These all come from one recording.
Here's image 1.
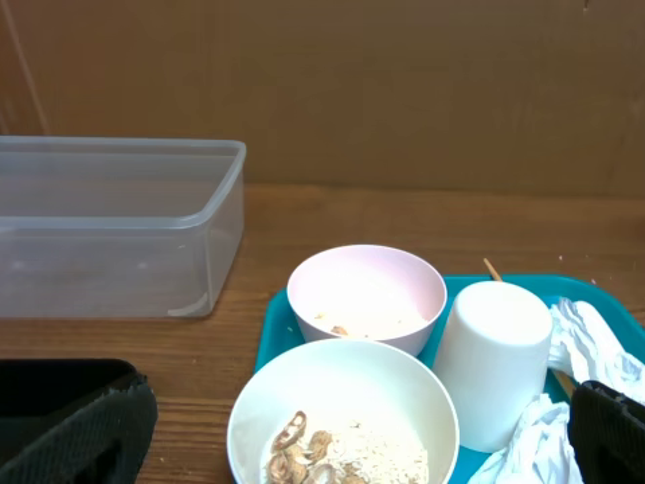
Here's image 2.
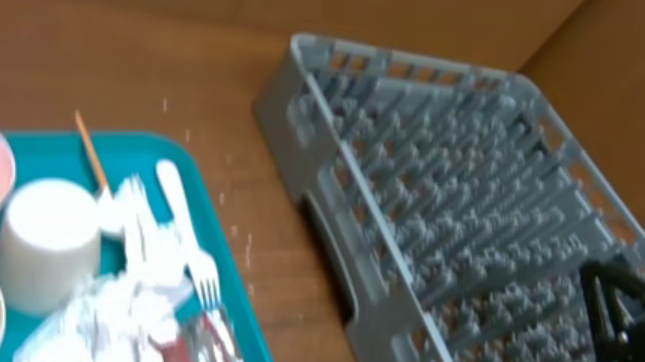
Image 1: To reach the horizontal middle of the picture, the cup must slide left.
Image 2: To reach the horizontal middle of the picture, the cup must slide right.
